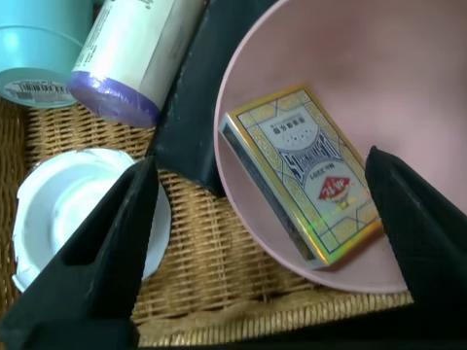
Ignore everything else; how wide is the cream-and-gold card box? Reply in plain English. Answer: The width of the cream-and-gold card box is 0.057 meters.
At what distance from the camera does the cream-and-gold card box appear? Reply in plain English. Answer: Seen from the camera, the cream-and-gold card box lies at a depth of 0.170 meters.
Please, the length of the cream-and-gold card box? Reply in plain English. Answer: The span of the cream-and-gold card box along its longest direction is 0.093 meters.
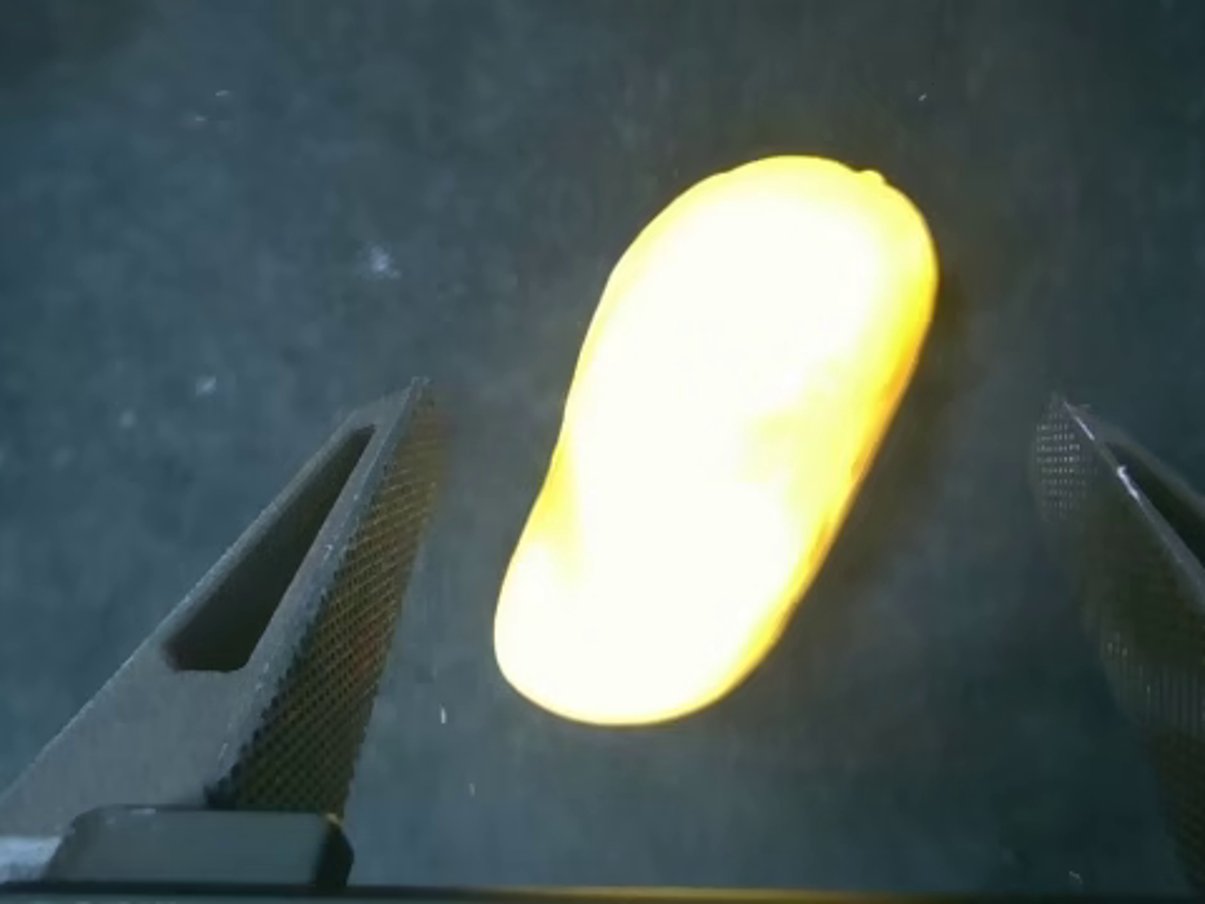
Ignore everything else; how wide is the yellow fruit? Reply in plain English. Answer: The width of the yellow fruit is 0.054 meters.
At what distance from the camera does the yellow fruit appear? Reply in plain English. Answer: Seen from the camera, the yellow fruit lies at a depth of 0.134 meters.
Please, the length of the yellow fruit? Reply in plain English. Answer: The span of the yellow fruit along its longest direction is 0.110 meters.
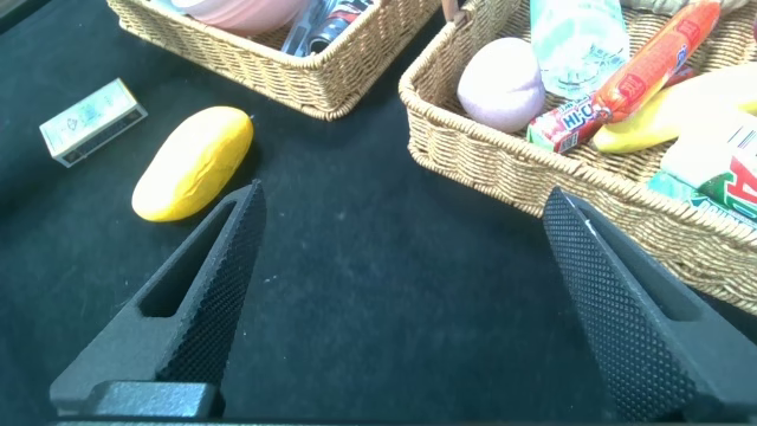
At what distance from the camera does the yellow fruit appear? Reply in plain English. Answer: Seen from the camera, the yellow fruit lies at a depth of 0.307 meters.
